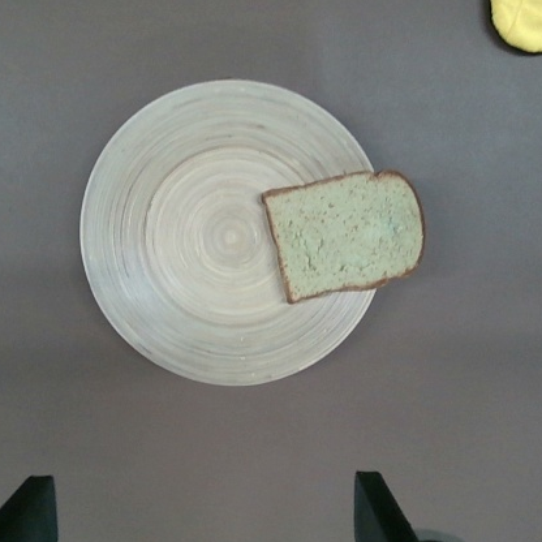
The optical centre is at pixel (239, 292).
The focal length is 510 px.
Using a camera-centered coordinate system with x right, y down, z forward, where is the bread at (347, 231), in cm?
[10.1, -5.8, 47.7]
